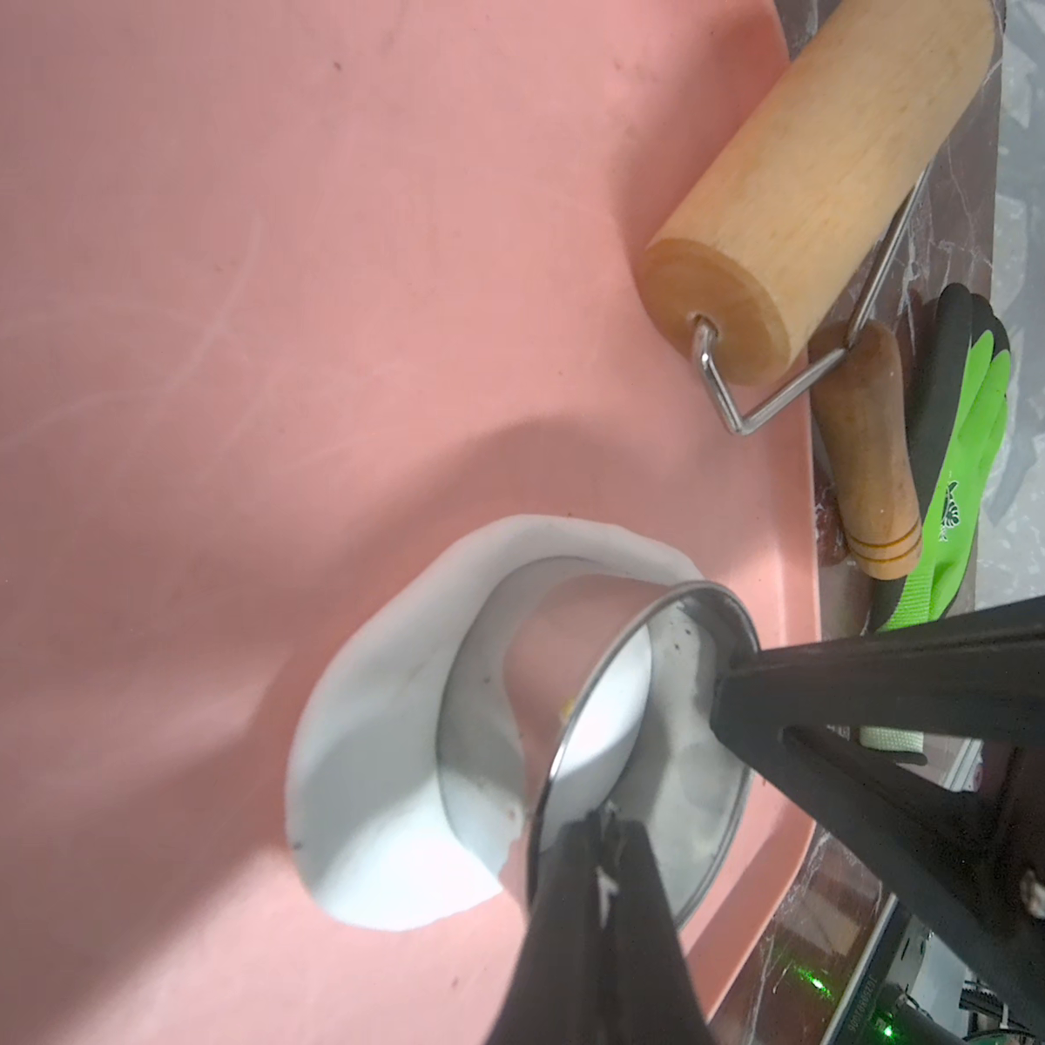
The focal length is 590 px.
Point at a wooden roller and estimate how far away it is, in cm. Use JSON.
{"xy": [757, 252], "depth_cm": 11.3}
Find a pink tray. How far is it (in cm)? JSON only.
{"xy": [205, 320], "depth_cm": 8.0}
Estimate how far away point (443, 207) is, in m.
0.102
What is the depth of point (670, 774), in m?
0.140
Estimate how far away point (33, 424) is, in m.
0.069
